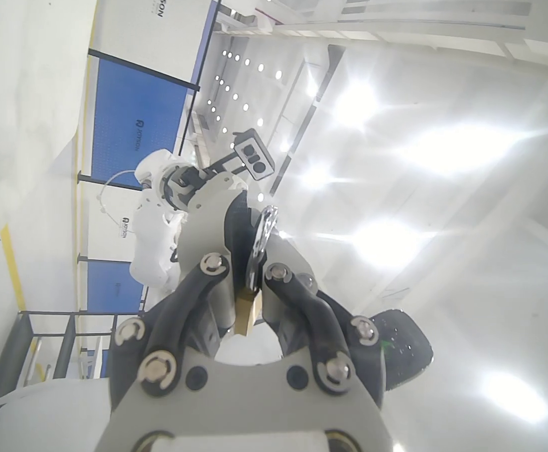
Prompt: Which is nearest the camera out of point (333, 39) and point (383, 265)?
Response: point (383, 265)

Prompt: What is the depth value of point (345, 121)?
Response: 440 cm

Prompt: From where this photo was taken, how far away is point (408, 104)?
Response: 348 cm

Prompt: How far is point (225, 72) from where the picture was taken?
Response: 746 cm

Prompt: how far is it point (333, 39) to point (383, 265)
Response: 463 cm

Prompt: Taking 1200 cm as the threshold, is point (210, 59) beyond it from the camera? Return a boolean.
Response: false

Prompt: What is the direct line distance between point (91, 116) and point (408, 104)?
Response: 417 cm

